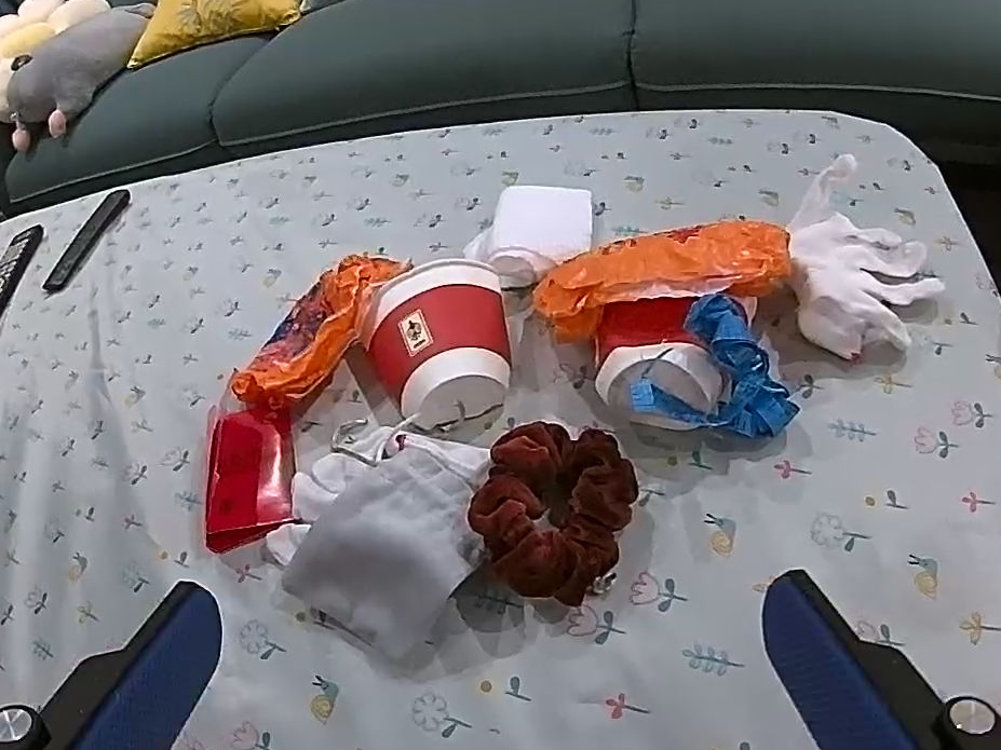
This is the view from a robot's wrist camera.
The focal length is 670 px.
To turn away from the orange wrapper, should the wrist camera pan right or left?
Left.
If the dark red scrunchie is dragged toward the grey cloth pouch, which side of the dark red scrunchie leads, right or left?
Left.
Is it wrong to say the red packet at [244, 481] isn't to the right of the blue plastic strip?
No.
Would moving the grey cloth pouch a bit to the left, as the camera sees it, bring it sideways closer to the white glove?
No.
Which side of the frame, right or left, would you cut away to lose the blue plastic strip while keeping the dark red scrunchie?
Right.
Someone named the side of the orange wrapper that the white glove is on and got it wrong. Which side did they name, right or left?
Left.
